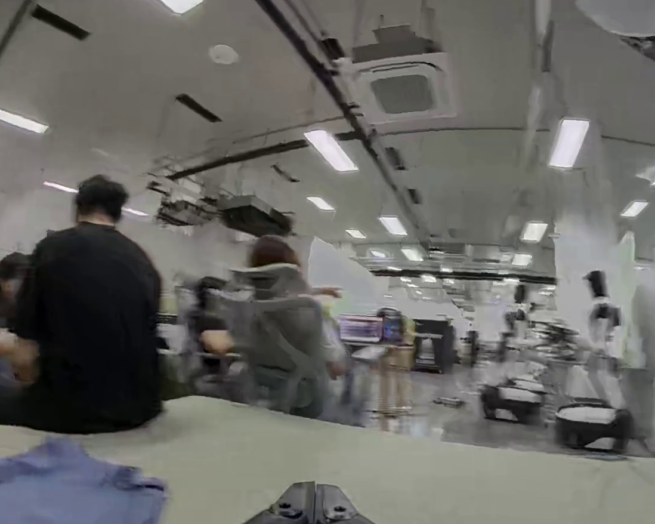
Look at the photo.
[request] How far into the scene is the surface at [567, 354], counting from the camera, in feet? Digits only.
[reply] 9
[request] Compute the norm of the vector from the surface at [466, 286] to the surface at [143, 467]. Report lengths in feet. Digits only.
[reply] 25
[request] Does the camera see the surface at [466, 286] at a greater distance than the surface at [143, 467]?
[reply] Yes.
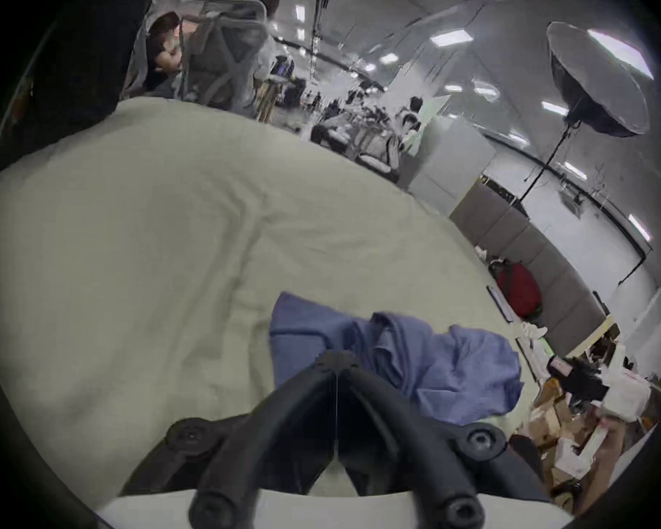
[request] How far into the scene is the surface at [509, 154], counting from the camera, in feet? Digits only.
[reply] 15
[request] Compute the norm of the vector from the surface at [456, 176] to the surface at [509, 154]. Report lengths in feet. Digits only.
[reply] 16
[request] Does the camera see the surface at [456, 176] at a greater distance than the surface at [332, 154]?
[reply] Yes.
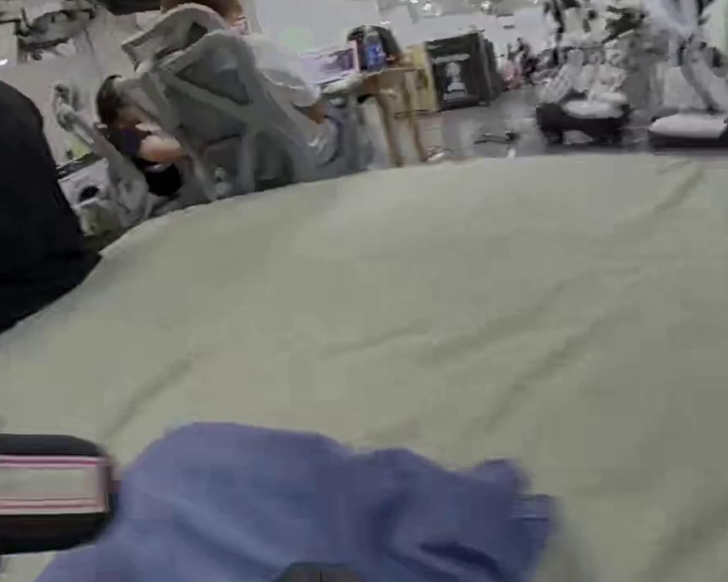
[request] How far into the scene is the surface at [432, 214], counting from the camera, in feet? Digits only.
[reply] 2
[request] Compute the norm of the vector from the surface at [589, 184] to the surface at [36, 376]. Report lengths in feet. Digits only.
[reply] 3
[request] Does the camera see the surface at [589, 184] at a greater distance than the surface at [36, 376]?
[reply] Yes.
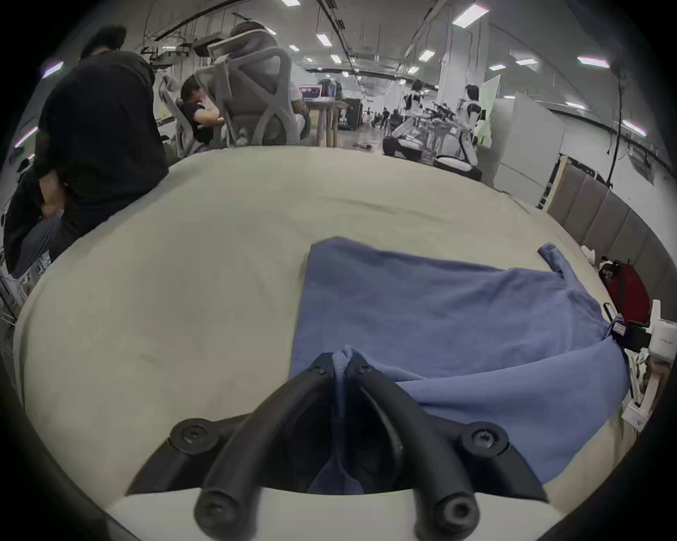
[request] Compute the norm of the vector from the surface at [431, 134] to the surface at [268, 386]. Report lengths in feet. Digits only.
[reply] 13
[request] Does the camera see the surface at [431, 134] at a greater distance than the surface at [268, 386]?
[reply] Yes.
